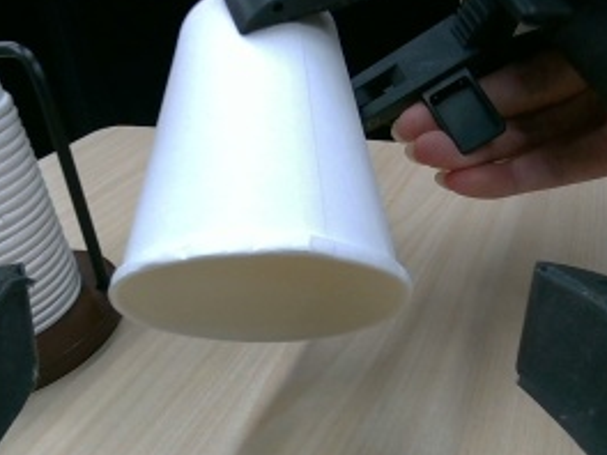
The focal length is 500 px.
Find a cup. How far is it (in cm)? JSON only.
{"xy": [260, 184], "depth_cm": 10.6}
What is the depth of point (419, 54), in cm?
18.6
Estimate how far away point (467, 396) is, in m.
0.181
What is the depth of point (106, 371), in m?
0.218
